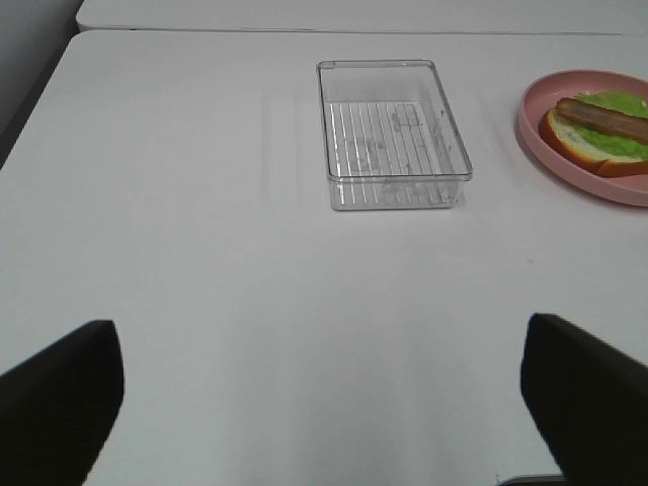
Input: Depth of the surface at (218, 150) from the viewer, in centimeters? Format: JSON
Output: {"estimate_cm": 53.0}
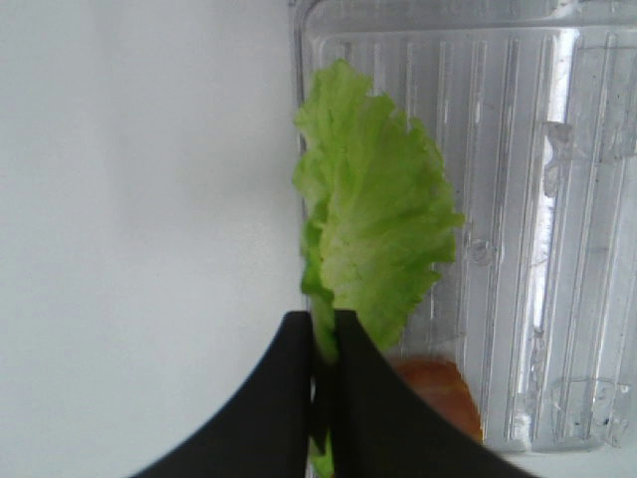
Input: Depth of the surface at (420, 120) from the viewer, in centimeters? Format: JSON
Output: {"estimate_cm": 17.6}
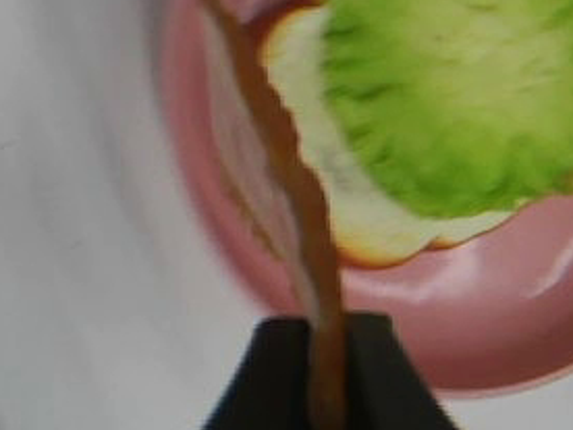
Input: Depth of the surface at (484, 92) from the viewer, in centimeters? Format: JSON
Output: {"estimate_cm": 33.5}
